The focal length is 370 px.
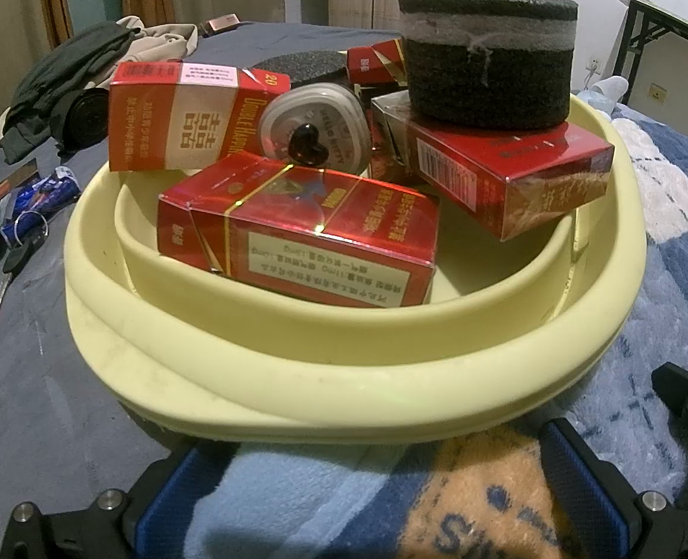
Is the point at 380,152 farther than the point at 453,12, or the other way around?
the point at 380,152

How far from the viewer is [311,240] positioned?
0.313 feet

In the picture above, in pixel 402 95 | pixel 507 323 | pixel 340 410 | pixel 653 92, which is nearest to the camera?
pixel 340 410

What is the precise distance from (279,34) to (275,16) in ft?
5.79

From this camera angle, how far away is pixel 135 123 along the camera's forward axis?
129 millimetres

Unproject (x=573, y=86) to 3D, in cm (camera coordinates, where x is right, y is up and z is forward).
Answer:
(116.9, 107.1, 146.2)

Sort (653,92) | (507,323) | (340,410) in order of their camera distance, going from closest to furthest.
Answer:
(340,410) → (507,323) → (653,92)

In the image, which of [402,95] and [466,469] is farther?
[402,95]

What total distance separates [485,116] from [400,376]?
0.286 feet

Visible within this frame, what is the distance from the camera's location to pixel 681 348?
0.327ft

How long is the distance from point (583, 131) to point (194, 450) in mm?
158

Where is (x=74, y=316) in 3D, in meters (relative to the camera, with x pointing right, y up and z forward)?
(-0.090, -0.009, 0.097)

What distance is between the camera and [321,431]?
0.235ft

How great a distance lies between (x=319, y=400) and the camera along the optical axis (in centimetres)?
7.1

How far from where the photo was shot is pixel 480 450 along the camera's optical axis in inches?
3.51

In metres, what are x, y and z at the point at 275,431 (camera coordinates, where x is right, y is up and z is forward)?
(-0.015, -0.032, 0.073)

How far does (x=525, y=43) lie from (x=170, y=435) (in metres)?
0.17

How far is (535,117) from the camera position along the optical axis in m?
0.10

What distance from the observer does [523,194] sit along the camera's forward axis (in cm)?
9.2

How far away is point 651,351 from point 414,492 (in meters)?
0.11

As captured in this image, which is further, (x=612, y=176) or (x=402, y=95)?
(x=402, y=95)

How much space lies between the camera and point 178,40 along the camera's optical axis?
0.39 m

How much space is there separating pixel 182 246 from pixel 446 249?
95 millimetres
